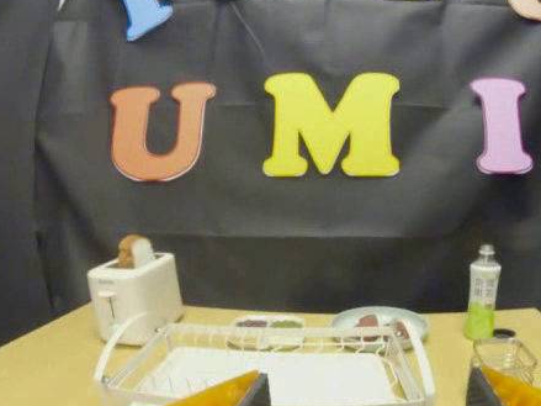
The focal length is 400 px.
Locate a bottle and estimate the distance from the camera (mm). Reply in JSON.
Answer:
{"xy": [483, 294], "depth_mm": 637}

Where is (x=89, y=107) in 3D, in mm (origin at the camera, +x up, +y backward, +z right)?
(314, -1050, -551)

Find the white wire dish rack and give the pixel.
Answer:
[332,381]

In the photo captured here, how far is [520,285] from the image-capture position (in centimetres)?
87.0

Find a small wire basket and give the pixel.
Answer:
(507, 358)

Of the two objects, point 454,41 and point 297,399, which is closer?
point 297,399

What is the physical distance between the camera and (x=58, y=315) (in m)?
1.07

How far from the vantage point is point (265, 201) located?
39.05 inches

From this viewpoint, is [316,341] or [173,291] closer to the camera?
[316,341]

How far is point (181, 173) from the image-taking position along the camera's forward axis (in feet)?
3.35

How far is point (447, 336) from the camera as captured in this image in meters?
0.69

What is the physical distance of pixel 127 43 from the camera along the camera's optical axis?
103.9cm

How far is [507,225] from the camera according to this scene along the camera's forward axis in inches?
34.69

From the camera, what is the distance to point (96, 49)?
1.05m

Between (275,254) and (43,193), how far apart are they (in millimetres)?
733

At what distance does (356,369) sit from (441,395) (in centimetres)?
14.3

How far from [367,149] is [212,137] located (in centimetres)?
39.6

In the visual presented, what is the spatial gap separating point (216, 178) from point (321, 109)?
0.33 m

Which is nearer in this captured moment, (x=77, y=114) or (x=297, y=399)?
(x=297, y=399)

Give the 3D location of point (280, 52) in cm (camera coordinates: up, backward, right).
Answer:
(45.1, -98.0, 0.5)

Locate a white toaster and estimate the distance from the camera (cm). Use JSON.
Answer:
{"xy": [136, 294], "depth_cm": 68.0}
